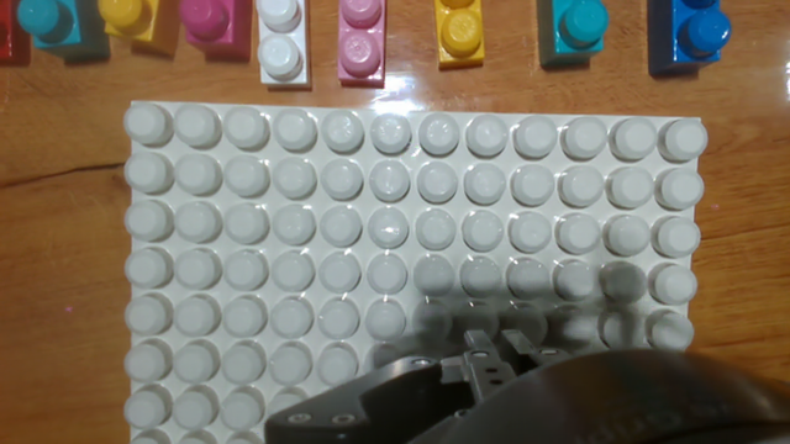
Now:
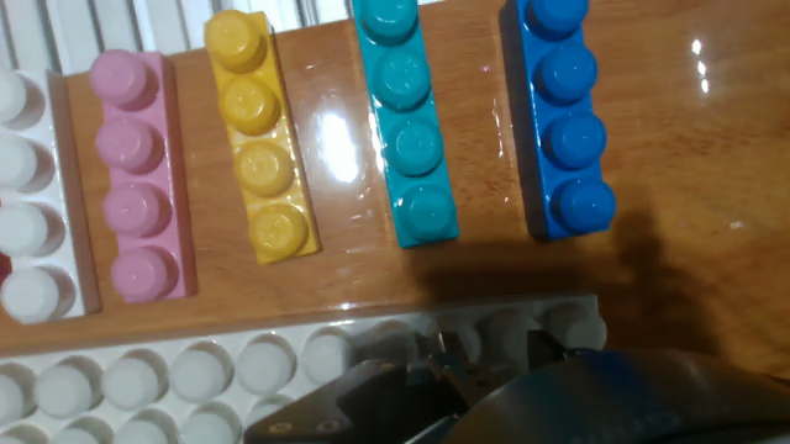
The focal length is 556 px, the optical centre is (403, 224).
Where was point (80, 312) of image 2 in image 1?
[304, 80]
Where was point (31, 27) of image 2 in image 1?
out of view
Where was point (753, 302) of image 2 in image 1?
out of view
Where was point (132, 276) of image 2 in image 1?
[357, 50]
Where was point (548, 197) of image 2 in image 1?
[677, 24]
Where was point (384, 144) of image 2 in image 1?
out of view
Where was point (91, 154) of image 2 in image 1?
out of view
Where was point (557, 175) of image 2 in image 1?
[686, 11]
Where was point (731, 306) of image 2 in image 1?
out of view
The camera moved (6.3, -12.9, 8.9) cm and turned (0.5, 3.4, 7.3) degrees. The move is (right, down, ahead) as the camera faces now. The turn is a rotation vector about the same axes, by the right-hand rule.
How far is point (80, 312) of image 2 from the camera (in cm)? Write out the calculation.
Same point in image 1: (304, 80)
Lens distortion: small
With the camera's turn undone = (304, 80) rotated by (-0.5, -3.4, -7.3) degrees = (252, 99)
Shift in y = 99 − 312 = -213 px
Pixels from centre = 99 − 224 = -125 px
Depth = (focal length × move down − pixels from centre × move ahead) / shift = (556 × (-12.9) − (-125) × 8.9) / (-213) = (-7172.4 − (-1112.5)) / (-213) = -6059.9 / (-213) = 28.5 cm
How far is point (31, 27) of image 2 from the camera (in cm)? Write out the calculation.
Same point in image 1: out of view, so can't triangulate
Depth by eye ≈ 30.0 cm
